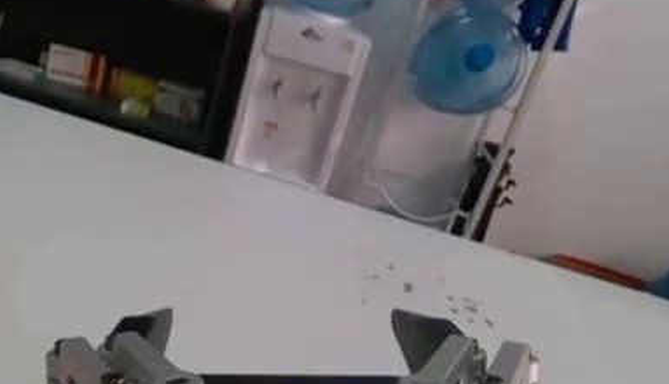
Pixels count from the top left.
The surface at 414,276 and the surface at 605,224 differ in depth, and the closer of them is the surface at 414,276.
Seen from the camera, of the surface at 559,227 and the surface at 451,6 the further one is the surface at 559,227.
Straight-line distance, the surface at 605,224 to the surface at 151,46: 1.60 m.
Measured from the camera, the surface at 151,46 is 1.82 m away.
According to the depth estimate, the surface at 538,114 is 1.91 m from the camera.
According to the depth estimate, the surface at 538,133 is 1.93 m from the camera.
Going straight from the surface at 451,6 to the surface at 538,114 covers 0.54 m.
